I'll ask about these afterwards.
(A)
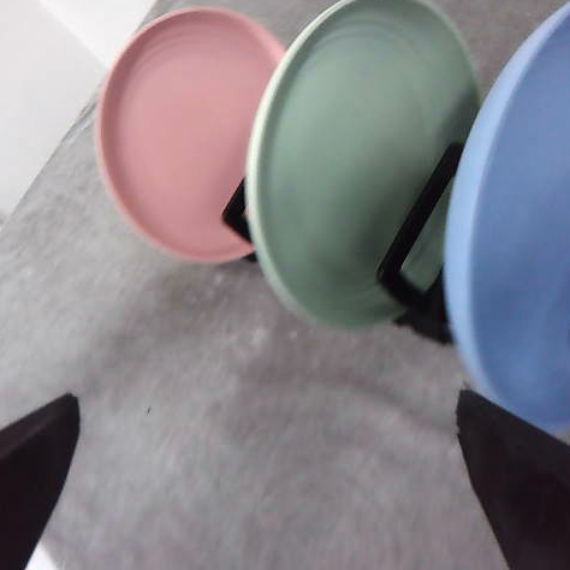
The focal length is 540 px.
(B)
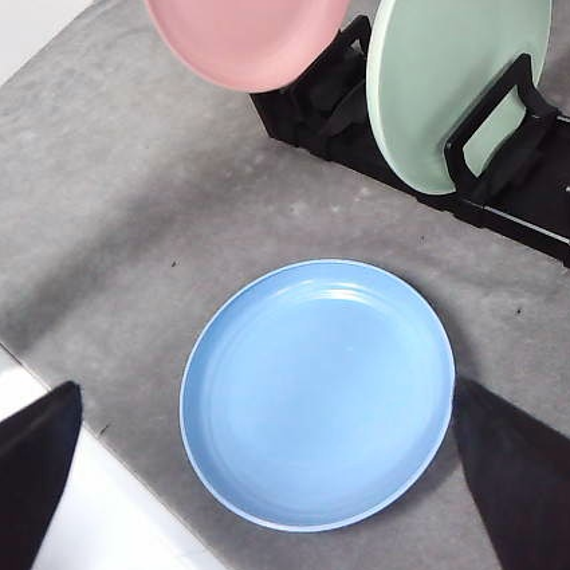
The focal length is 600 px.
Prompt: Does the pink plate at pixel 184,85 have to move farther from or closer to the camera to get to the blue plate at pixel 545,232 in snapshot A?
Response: Closer.

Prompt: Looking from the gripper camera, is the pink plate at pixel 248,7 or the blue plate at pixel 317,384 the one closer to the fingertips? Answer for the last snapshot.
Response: The blue plate.

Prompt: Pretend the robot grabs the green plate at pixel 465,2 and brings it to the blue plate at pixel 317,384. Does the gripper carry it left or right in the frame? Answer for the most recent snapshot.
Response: Left.

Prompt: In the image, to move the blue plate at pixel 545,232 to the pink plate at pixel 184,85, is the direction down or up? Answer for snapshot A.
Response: Up.

